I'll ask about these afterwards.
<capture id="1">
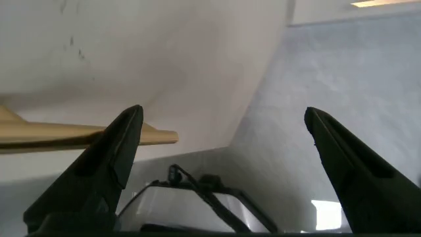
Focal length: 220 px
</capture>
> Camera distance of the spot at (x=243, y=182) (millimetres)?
731 millimetres
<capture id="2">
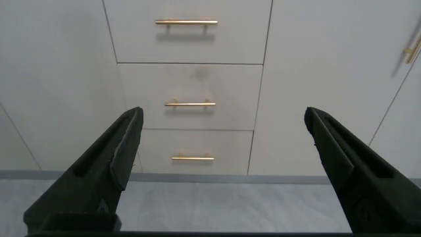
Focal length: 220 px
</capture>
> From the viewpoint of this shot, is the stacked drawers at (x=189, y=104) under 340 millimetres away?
No
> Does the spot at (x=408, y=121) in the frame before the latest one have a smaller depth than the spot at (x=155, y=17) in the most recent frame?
No
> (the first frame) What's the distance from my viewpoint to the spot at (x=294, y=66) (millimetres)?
719 millimetres
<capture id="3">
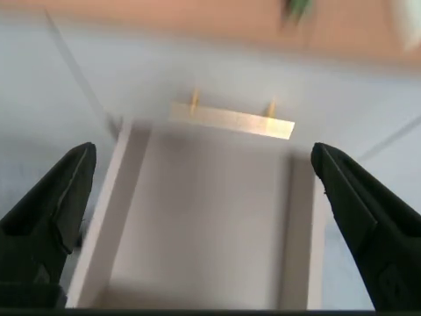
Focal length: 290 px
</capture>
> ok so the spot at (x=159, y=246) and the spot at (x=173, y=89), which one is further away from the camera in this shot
The spot at (x=159, y=246)
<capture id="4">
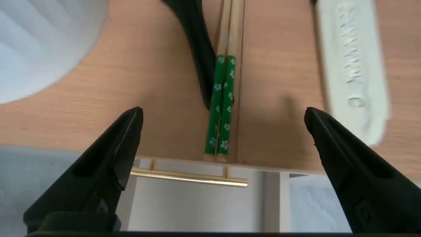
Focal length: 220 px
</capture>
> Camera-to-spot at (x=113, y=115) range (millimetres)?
158 millimetres
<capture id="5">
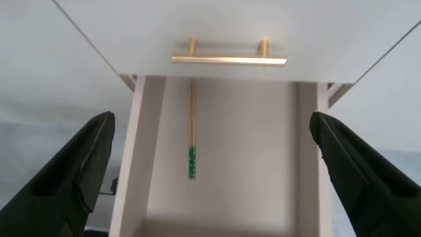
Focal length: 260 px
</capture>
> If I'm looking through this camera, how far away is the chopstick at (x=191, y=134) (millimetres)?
585 millimetres
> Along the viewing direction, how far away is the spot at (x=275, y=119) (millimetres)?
578 millimetres
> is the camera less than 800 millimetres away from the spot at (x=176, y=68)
Yes
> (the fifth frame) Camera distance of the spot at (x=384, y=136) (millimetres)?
656 millimetres
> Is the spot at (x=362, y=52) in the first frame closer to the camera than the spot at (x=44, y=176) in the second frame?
Yes
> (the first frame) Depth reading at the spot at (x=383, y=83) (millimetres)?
644 millimetres
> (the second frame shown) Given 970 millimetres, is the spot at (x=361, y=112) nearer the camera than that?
Yes
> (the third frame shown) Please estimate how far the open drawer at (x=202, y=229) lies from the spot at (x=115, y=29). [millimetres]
421 millimetres
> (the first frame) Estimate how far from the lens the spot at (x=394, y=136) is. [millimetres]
620 millimetres
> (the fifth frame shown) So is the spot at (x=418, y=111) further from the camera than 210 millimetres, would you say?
Yes
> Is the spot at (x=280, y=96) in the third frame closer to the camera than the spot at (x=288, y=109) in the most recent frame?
Yes
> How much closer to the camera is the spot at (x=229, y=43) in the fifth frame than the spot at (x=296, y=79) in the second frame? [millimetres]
297 millimetres
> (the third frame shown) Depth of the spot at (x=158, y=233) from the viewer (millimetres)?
562 millimetres
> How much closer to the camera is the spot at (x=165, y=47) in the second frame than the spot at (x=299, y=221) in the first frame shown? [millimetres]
110 millimetres
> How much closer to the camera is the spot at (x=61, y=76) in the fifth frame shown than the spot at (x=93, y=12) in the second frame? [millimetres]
85 millimetres
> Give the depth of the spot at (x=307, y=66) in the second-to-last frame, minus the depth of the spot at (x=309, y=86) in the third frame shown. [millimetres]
-104 millimetres
